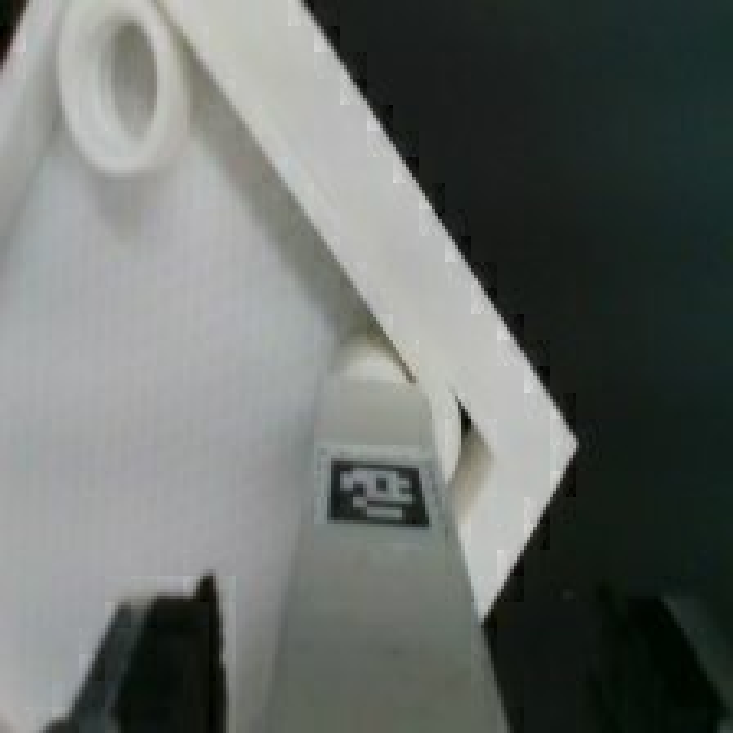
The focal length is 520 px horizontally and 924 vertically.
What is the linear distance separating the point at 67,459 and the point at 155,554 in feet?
0.12

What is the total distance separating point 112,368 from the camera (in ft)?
0.64

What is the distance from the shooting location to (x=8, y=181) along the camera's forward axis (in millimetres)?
177

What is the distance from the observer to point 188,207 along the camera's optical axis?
187 millimetres

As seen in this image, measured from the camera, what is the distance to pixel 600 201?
0.19m

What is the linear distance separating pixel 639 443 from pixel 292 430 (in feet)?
0.45

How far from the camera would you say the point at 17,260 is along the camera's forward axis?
18.8 centimetres

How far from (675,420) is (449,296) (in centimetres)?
10.6

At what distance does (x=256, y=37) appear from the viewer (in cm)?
15.5

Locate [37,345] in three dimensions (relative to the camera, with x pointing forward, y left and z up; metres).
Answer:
(0.191, 0.123, 0.003)

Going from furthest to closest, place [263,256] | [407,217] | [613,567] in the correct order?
[613,567] > [263,256] > [407,217]

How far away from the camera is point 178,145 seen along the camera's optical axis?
0.584ft

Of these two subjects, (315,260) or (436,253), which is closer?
(436,253)

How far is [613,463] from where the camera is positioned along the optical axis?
0.21 metres

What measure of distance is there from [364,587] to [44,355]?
16.2 cm

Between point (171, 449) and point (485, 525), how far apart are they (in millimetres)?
118

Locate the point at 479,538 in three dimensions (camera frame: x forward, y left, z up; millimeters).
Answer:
(178, -37, -34)

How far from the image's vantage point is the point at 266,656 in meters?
0.21

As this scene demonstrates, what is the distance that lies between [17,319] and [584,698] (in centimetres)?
23.8

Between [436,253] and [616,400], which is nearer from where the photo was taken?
[436,253]

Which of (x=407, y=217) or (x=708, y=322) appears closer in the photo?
(x=407, y=217)

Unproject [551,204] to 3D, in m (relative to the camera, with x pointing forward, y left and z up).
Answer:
(0.193, -0.067, 0.033)

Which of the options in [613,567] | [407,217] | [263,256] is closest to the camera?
[407,217]
